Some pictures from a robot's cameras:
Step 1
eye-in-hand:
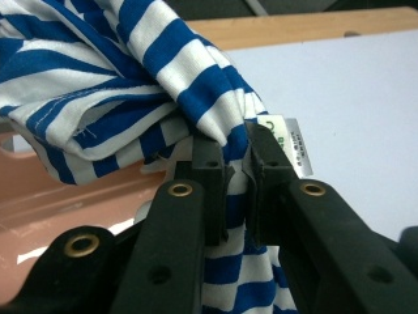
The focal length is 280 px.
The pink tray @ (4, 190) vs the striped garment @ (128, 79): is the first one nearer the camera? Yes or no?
No.
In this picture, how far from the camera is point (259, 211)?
8.4cm.
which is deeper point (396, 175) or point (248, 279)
Point (396, 175).
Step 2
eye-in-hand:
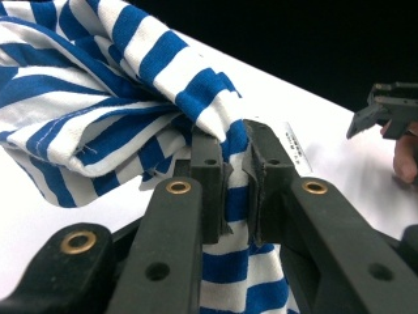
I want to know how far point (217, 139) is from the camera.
9.9cm.
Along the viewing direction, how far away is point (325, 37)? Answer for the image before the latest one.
49.4cm.
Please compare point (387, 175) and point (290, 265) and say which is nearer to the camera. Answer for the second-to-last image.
Point (290, 265).
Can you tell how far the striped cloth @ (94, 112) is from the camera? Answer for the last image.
9.9cm.
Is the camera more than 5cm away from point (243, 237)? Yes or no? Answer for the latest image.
Yes.
